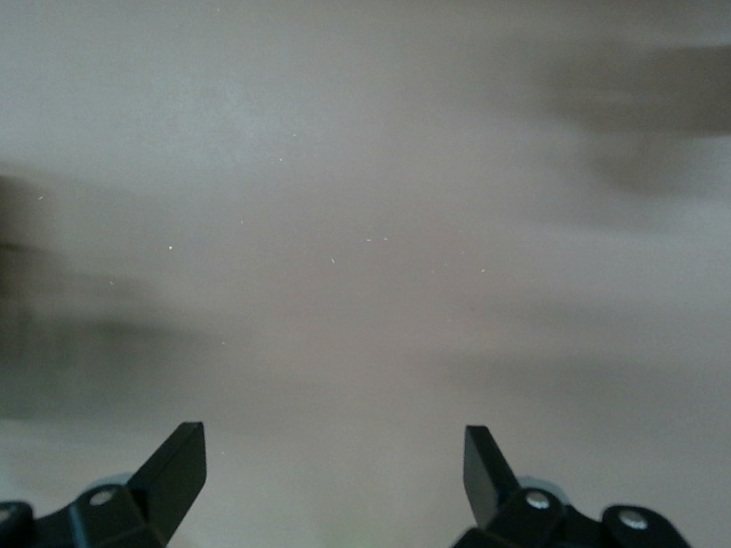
Q1. Which is nearest the camera out of pixel column 138, row 428 and pixel column 591, row 25?
A1. pixel column 591, row 25

Q2. What distance separates pixel column 167, row 510 from the camera?
A2. approx. 12.4 cm

Q3. depth of pixel column 345, row 280
A3. approx. 57.9 cm

Q4. Distance from pixel column 591, row 25 to pixel column 138, row 428?
A4. approx. 79.7 cm

Q5. Find the distance between pixel column 249, row 79 and the camera.
A5. approx. 53.8 cm

Q6. what depth is pixel column 378, row 183 at
A6. approx. 55.0 cm

